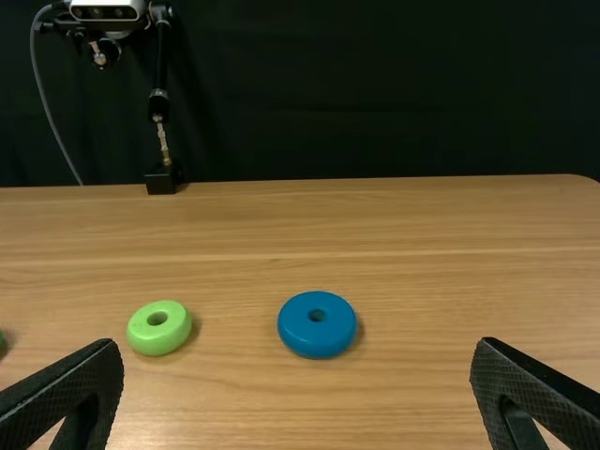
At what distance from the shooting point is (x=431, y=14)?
1.971 ft

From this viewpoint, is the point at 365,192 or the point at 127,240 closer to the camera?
the point at 127,240

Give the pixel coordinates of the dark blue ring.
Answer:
(317,339)

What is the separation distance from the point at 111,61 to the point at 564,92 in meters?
0.755

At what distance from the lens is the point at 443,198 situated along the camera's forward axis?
548mm

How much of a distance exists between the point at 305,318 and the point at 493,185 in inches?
17.42

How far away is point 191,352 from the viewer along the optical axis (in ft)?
1.000

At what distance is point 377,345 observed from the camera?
1.004 ft

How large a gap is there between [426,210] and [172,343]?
37.9cm

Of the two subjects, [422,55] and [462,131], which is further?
[462,131]

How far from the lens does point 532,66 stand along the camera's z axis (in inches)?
24.72

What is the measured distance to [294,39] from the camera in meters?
0.630

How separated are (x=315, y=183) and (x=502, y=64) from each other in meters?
0.391

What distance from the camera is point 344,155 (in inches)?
28.42

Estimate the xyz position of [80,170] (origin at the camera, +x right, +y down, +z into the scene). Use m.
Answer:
(-0.441, -0.117, 0.745)

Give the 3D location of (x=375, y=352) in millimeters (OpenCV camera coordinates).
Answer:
(67, 104, 300)

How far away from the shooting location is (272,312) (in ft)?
1.130

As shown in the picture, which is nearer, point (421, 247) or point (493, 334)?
point (493, 334)
